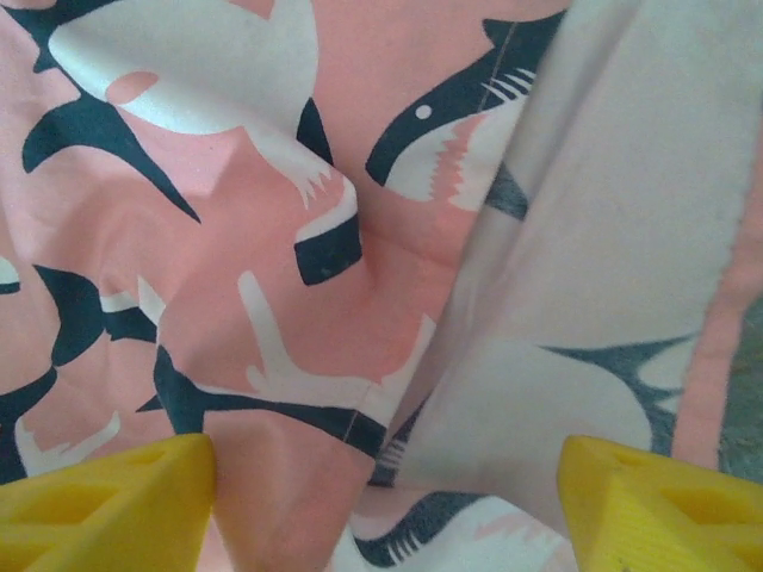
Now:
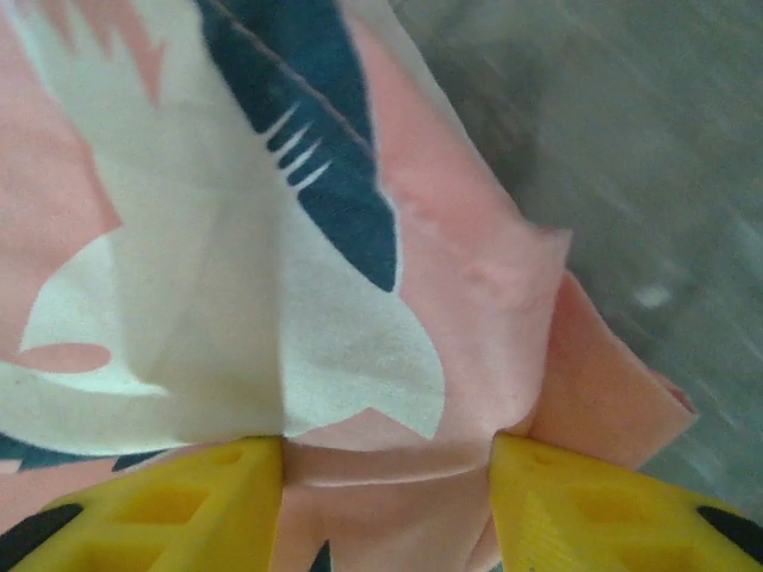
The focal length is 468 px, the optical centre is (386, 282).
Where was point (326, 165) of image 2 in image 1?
out of view
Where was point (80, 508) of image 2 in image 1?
on the gripper
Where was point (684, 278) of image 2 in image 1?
out of view
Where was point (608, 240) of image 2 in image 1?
out of view
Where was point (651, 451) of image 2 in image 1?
out of view
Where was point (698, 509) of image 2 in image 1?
on the gripper
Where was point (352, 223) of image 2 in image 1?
out of view
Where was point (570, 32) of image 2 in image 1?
out of view
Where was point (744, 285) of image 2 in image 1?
out of view
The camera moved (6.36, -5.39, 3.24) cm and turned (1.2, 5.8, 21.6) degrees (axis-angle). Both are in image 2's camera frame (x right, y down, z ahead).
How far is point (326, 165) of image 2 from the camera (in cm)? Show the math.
Match in image 1: out of view, so can't triangulate
Estimated depth ≈ 7.2 cm
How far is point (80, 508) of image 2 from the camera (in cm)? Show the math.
Match in image 1: it moves with the camera, so can't triangulate
Estimated depth ≈ 6.3 cm
